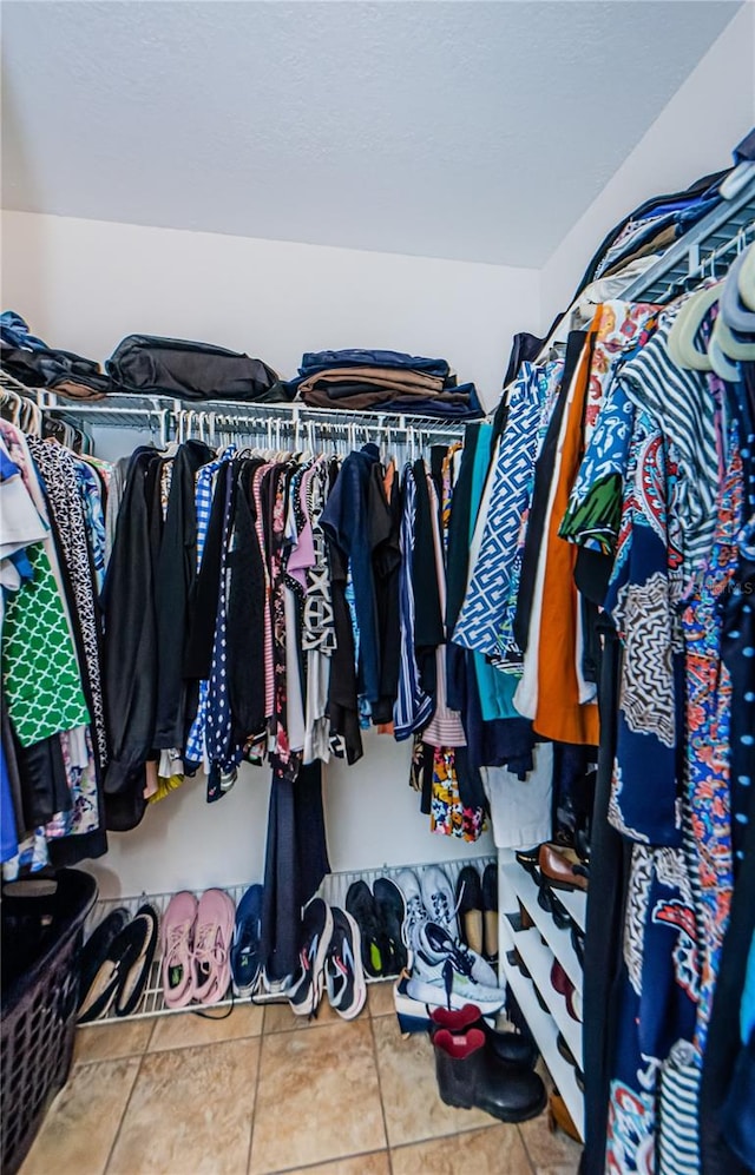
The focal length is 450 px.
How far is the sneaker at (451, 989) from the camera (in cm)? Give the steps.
Opposite edges: (406, 991), (504, 992)
Physical size across the view ≈ 27.9 cm
Size in the image = √((504 − 406)² + (992 − 991)²) = 98 px
Depth = focal length × physical size ÷ size in the image = 450 × 27.9 ÷ 98 = 128.1 cm
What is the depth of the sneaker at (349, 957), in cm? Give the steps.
Opposite edges: (334, 906), (349, 1021)
Physical size across the view ≈ 35.6 cm
Size in the image = √((349 − 334)² + (1021 − 906)²) = 116 px
Depth = focal length × physical size ÷ size in the image = 450 × 35.6 ÷ 116 = 138.1 cm
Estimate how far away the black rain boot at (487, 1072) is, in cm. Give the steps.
Opposite edges: (434, 1059), (545, 1091)
Physical size across the view ≈ 27.7 cm
Size in the image = √((545 − 434)² + (1091 − 1059)²) = 116 px
Depth = focal length × physical size ÷ size in the image = 450 × 27.7 ÷ 116 = 107.5 cm
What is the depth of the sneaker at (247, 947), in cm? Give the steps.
Opposite edges: (250, 885), (247, 996)
Physical size across the view ≈ 35.2 cm
Size in the image = √((250 − 247)² + (996 − 885)²) = 111 px
Depth = focal length × physical size ÷ size in the image = 450 × 35.2 ÷ 111 = 142.7 cm
